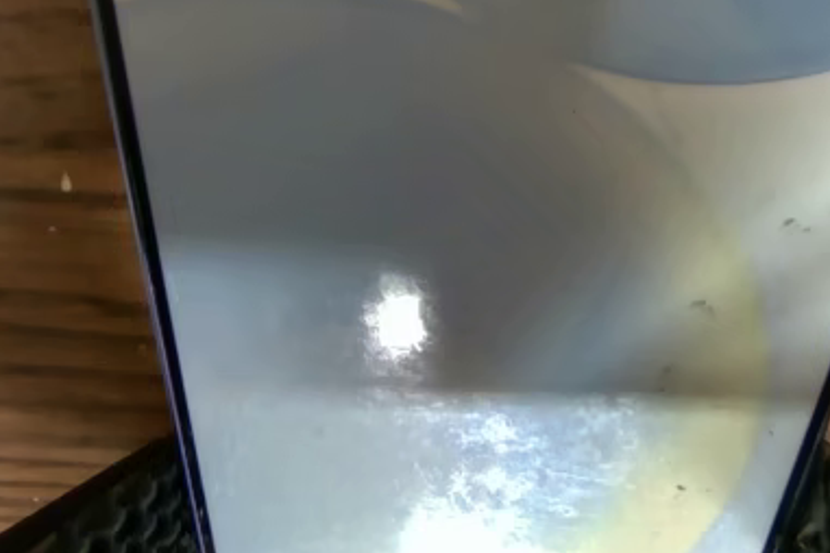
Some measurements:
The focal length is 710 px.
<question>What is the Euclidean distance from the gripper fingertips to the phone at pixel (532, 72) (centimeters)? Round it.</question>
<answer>Close to 6 centimetres.</answer>
